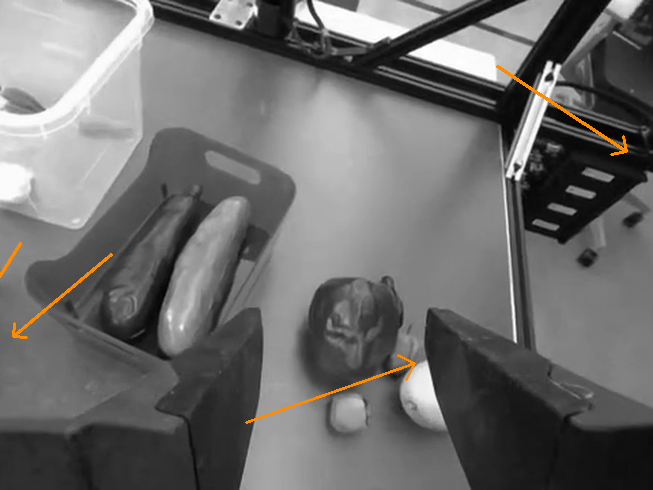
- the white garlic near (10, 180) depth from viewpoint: 34.6 centimetres
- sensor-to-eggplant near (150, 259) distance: 36.2 centimetres
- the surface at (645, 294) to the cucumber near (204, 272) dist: 188.8 centimetres
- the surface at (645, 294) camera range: 171.2 centimetres
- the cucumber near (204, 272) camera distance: 36.0 centimetres
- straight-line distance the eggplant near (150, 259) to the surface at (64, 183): 9.2 centimetres
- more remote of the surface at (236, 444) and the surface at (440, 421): The surface at (440, 421)
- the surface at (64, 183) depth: 34.7 centimetres
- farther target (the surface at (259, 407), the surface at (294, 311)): The surface at (294, 311)
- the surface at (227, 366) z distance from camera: 7.4 centimetres
